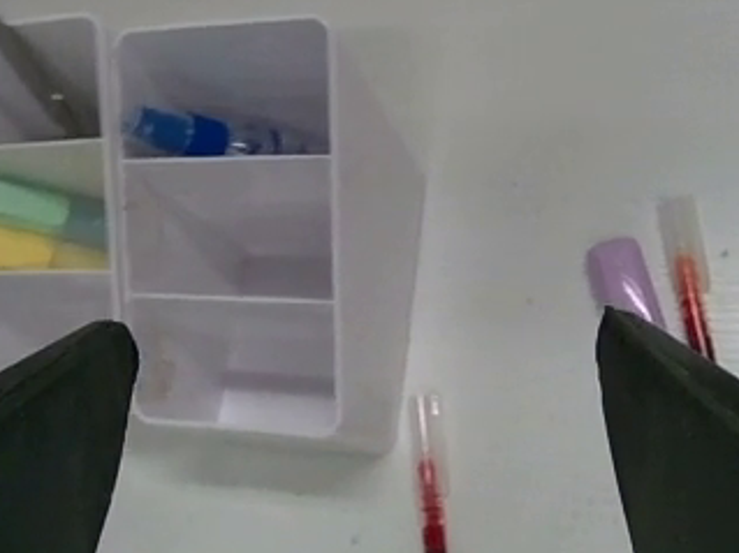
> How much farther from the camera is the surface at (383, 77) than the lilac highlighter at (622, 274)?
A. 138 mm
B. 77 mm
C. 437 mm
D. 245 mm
B. 77 mm
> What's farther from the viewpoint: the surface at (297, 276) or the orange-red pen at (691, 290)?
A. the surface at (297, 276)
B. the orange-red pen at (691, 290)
A. the surface at (297, 276)
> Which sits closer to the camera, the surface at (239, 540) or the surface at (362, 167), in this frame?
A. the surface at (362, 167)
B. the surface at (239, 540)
A. the surface at (362, 167)
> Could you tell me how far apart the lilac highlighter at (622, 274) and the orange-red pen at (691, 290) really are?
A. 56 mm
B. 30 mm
B. 30 mm
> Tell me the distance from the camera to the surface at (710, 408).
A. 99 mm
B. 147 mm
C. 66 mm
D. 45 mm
A. 99 mm
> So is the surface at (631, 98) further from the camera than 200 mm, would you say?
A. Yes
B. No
A. Yes
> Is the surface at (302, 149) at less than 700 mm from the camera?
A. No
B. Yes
B. Yes
